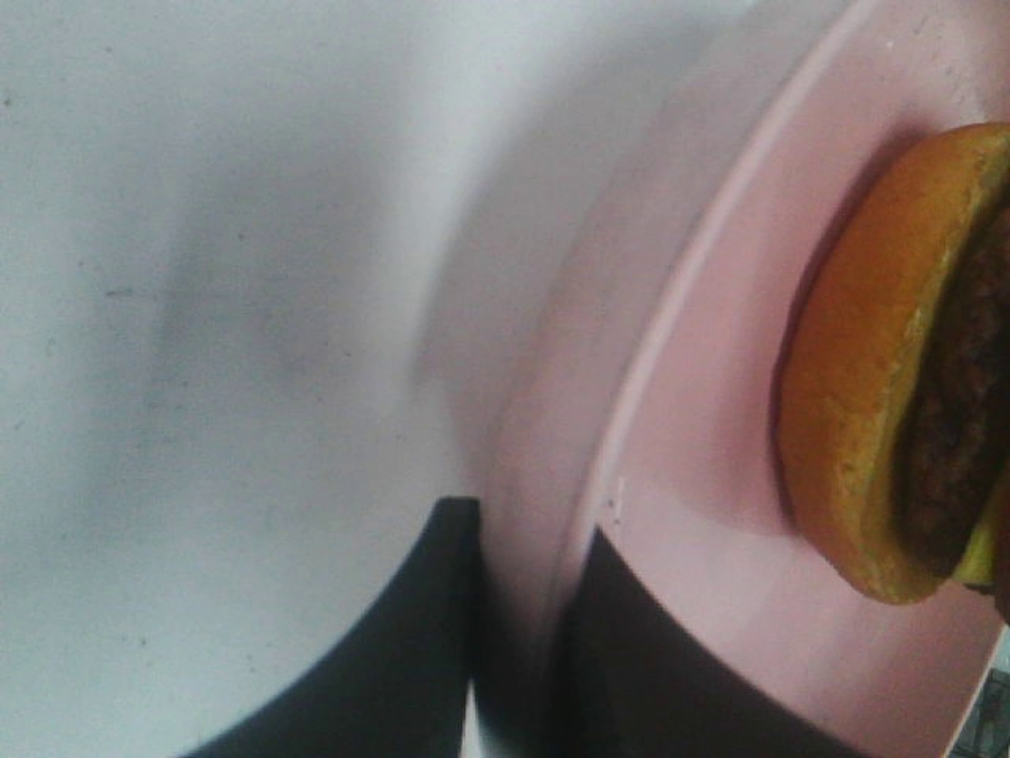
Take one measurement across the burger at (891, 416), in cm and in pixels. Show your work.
Physical size ≈ 7.9 cm
Edge pixels: (891, 163), (891, 604)
Size in pixels = 604 - 163 = 441 px
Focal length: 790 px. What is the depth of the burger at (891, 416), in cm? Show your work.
Distance = focal length · physical size / size in pixels = 790 · 7.9 / 441 = 14.2 cm
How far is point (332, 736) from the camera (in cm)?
6.1
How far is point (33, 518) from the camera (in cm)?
12.5
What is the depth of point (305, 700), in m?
0.067
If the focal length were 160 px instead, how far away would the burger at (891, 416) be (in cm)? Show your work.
Distance = focal length · physical size / size in pixels = 160 · 7.9 / 441 = 2.9 cm
